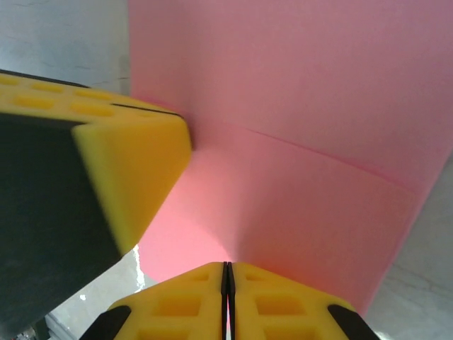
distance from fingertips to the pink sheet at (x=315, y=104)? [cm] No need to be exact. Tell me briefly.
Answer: The gap is 6 cm.
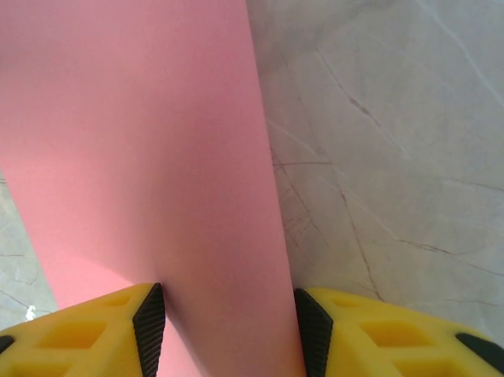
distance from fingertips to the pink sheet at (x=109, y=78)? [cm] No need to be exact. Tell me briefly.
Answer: The gap is 7 cm.
